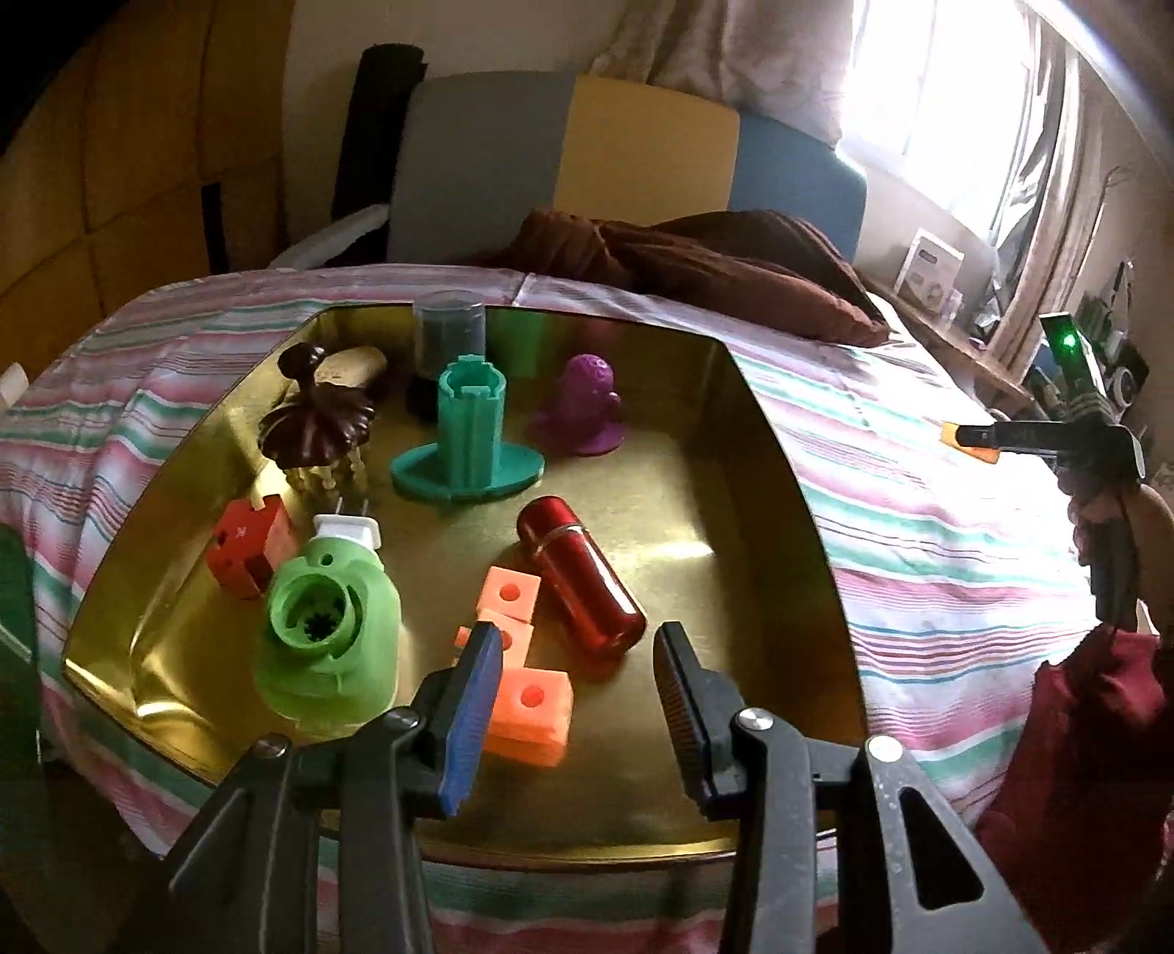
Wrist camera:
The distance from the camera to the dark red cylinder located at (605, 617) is 16.4 cm.
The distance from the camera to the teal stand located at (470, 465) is 20.2 cm.
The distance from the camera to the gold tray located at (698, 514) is 23.4 cm.
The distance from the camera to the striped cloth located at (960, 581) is 24.3 cm.
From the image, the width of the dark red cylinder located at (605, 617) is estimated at 2.4 cm.
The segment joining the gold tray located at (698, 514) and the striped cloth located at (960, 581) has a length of 22.3 cm.
